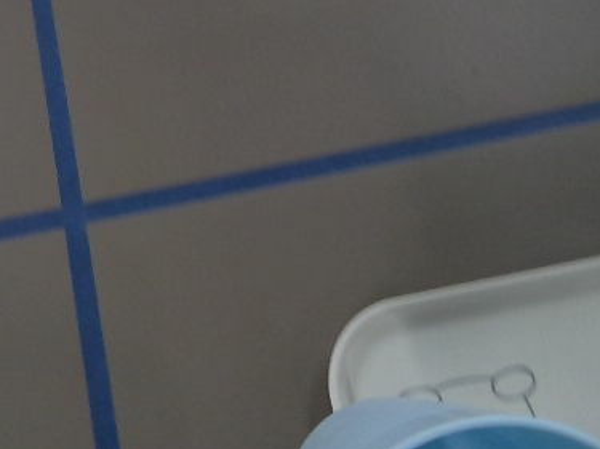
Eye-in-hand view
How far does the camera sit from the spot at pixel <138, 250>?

About 33.5 centimetres

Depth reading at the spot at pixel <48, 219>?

About 33.5 centimetres

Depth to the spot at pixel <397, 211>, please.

About 35.1 centimetres

